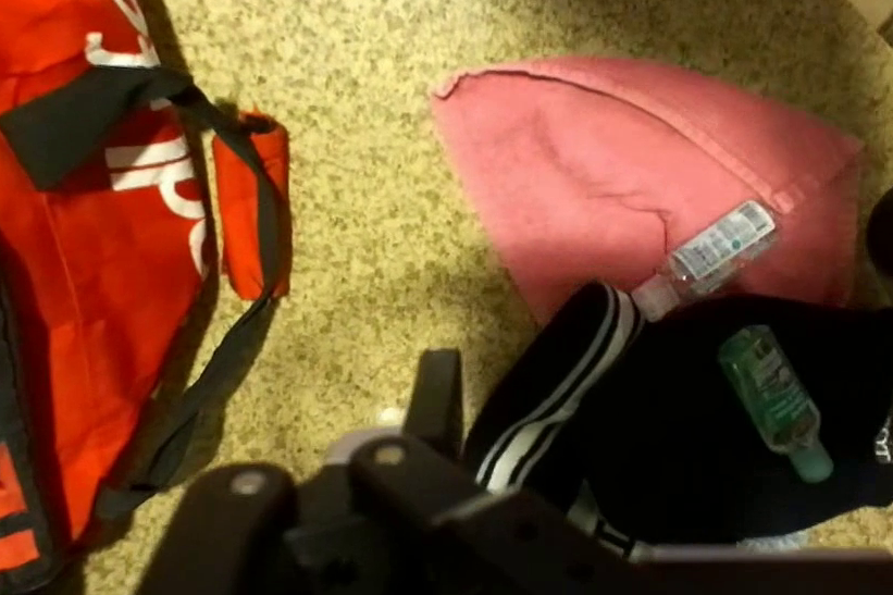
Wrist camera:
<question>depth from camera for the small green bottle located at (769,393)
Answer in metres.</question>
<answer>Around 0.497 metres.</answer>
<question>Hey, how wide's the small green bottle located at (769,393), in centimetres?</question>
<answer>Around 3.9 centimetres.</answer>
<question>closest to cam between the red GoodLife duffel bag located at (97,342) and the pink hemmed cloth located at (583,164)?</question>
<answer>The red GoodLife duffel bag.</answer>
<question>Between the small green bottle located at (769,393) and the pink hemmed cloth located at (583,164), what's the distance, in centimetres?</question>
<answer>Around 18.3 centimetres.</answer>
